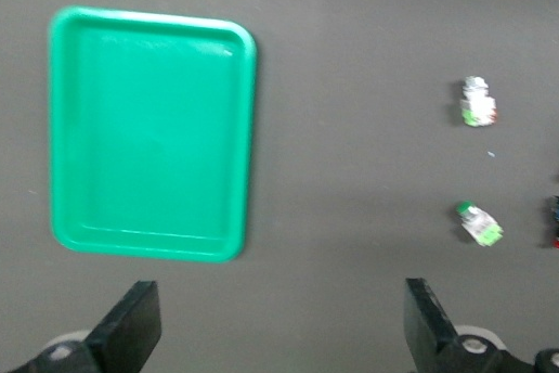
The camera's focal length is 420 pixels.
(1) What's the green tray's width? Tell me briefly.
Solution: The estimated width of the green tray is 27.2 cm.
